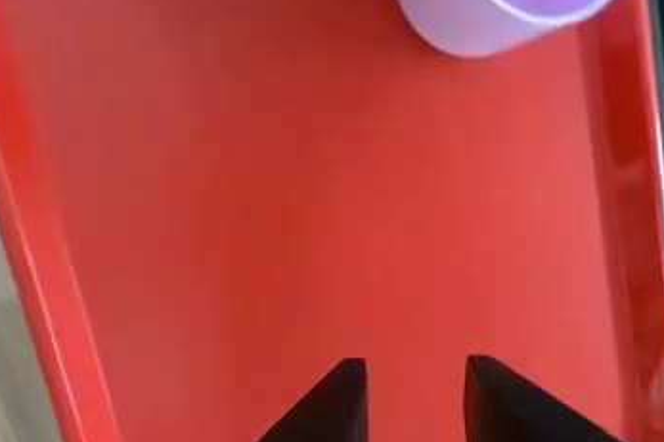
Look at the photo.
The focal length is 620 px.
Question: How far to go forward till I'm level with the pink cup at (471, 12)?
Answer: 0.199 m.

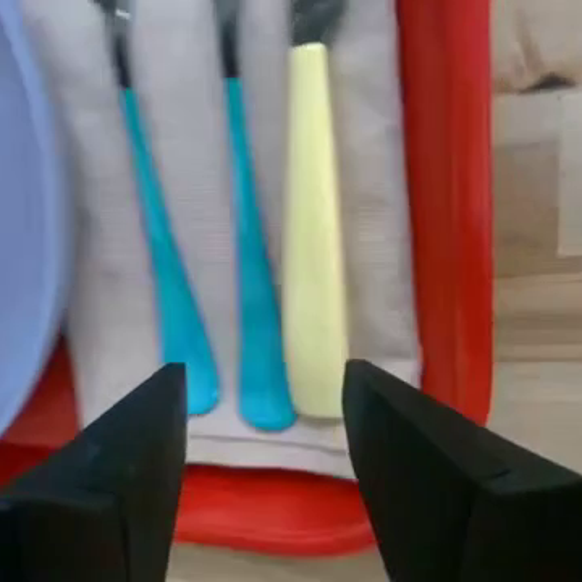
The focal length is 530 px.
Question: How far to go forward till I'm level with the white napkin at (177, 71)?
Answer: 0.079 m.

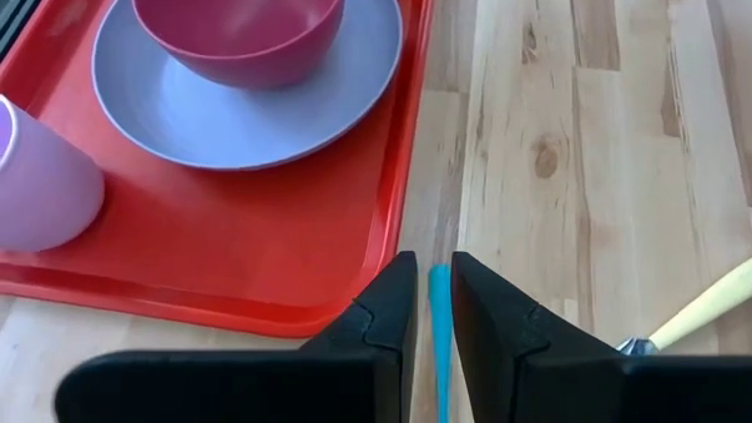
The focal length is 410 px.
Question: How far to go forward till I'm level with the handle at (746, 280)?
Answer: 0.144 m.

